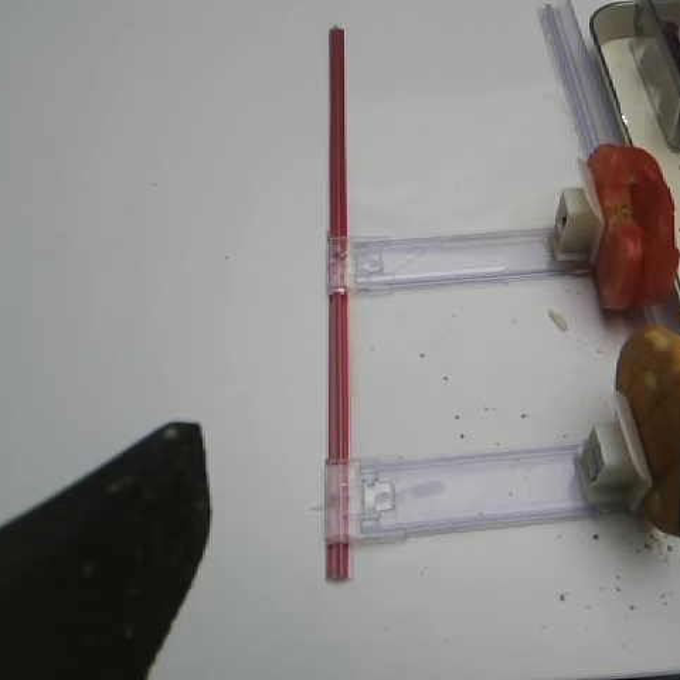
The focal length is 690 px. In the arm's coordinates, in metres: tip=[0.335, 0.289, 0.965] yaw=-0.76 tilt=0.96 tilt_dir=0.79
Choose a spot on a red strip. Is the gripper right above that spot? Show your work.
Red strip: pixel (339, 340)
Going straight down, the gripper lands at: (430, 645)
Offset right in the picture: about -0.050 m
Offset up in the picture: about 0.151 m
Picture right, in the arm's axes = (cos(yaw), sin(yaw)) = (cos(-0.76), sin(-0.76)) = (0.725, -0.689)
Picture up, in the arm's axes = (-sin(yaw), cos(yaw)) = (0.689, 0.725)
Move = offset right * picture right + offset up * picture up = -0.050 * (0.725, -0.689) + 0.151 * (0.689, 0.725) = (0.068, 0.144) m
New position = tip + move = (0.335, 0.289) + (0.068, 0.144) = (0.403, 0.433) m
Length of the move = sqrt(0.068^2 + 0.144^2) = 0.159 m
Lined up (within 0.02 m)? 0.159 >= 0.02, so no
